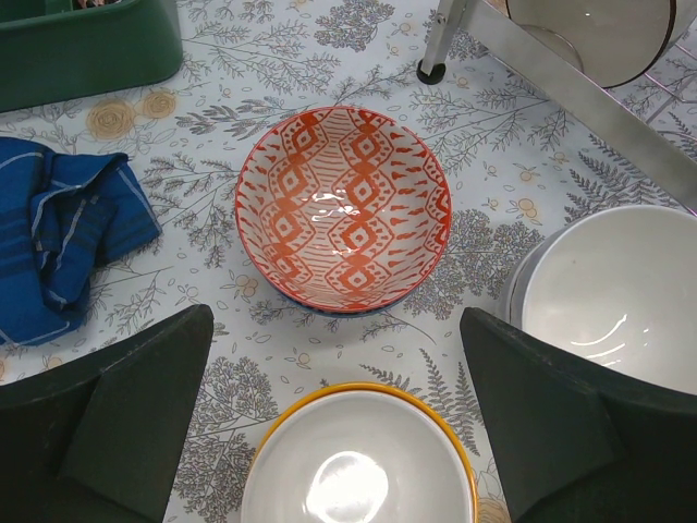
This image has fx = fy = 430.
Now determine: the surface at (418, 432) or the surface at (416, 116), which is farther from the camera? surface at (416, 116)
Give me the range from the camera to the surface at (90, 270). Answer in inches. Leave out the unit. 12.3
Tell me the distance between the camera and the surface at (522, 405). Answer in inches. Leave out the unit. 4.0
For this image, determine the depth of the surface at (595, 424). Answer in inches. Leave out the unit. 2.9
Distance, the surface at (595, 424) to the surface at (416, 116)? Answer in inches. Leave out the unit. 12.3
